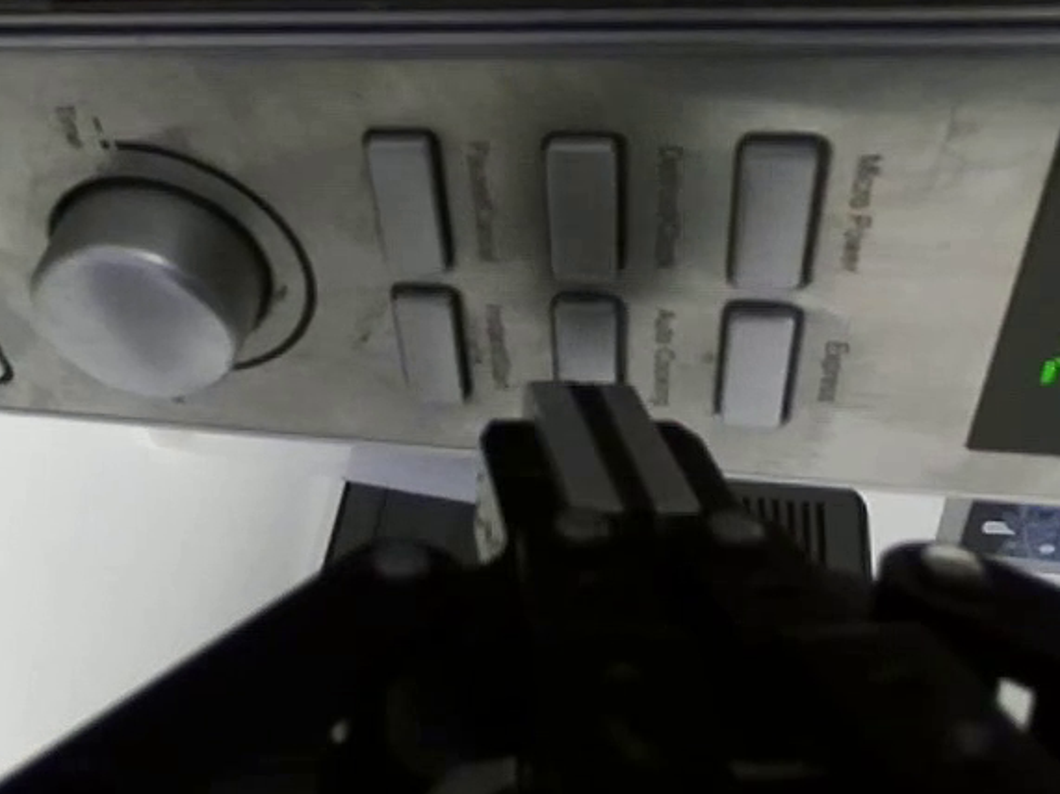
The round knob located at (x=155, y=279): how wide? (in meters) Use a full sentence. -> The real-world width of the round knob located at (x=155, y=279) is close to 0.028 m.
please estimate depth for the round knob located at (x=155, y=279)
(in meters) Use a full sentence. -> Measured from the camera, the round knob located at (x=155, y=279) is 0.170 m away.
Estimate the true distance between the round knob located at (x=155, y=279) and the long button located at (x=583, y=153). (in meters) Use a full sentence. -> The distance from the round knob located at (x=155, y=279) to the long button located at (x=583, y=153) is 0.056 m.
